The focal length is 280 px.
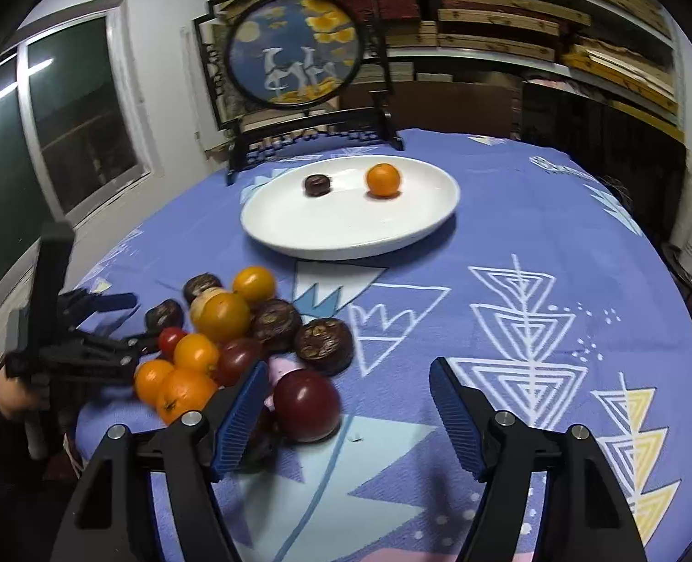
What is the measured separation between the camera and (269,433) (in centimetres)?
12.7

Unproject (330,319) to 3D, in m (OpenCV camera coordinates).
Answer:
(-0.011, 0.026, 0.191)

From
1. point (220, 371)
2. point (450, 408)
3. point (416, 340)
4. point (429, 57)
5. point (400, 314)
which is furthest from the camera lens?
point (429, 57)

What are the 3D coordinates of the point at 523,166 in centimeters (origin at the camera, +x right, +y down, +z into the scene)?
(32.6, -21.5, 41.6)

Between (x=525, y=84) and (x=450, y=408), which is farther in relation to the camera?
(x=525, y=84)

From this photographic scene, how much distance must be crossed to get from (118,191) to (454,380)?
5.118 ft

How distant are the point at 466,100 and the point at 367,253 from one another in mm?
1177

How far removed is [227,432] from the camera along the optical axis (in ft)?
0.234

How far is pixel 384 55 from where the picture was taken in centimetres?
47.8

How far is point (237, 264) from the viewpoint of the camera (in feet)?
0.961

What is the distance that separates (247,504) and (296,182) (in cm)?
39.3

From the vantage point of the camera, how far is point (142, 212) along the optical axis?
1.105 m

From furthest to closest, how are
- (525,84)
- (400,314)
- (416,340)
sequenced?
(525,84) > (400,314) > (416,340)

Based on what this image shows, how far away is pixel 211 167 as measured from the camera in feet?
4.688

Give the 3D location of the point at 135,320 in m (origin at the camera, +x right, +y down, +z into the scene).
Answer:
(-0.232, 0.041, 0.244)

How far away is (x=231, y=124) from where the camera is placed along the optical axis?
52.7 cm

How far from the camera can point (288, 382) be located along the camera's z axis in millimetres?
139

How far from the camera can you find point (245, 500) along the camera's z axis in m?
0.110

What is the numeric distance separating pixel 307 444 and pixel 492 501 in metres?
0.119

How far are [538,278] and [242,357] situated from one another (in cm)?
24.8

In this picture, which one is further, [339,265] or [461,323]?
[339,265]

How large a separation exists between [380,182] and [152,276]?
317 mm

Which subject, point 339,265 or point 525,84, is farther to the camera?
point 525,84
